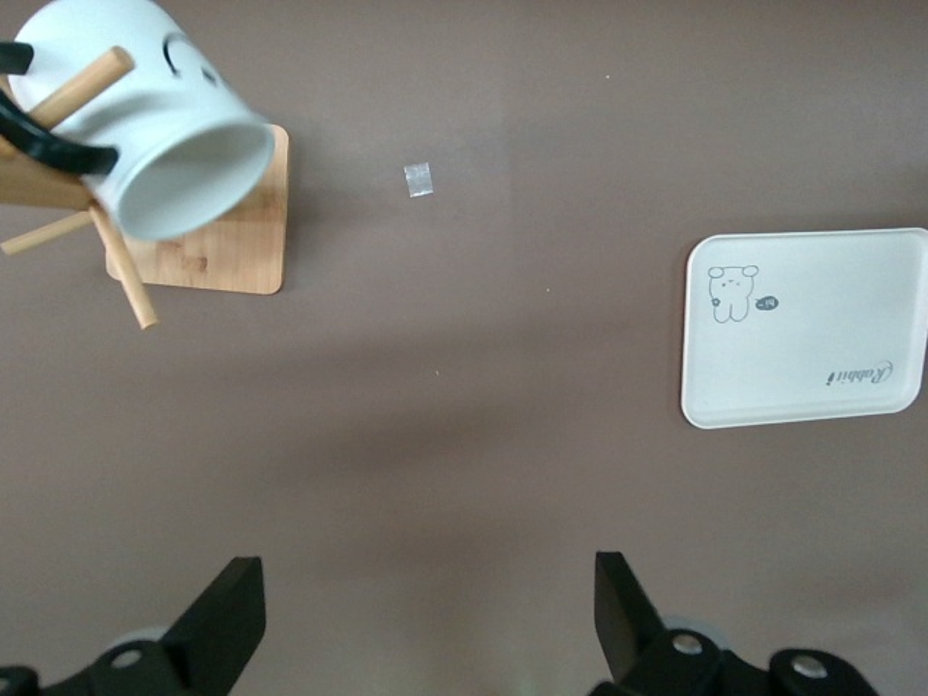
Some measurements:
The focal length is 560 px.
remaining stroke from the gripper tips to the white cup (millimeters) ... 141
required lateral move for the white cup ... left
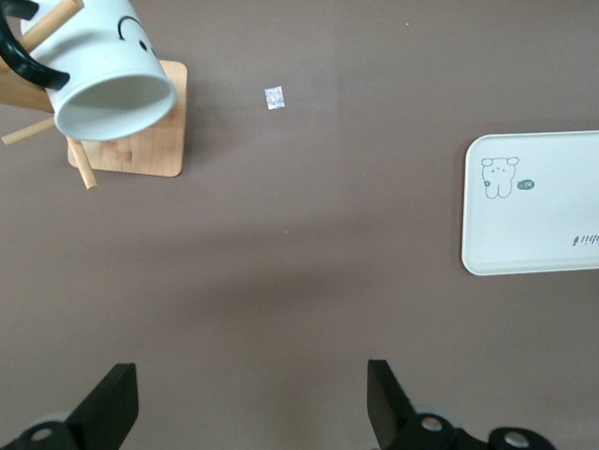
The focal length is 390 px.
remaining stroke from the gripper tips to the handle at (4, 6) (millimeters) ... 78
required lateral move for the cup ... left
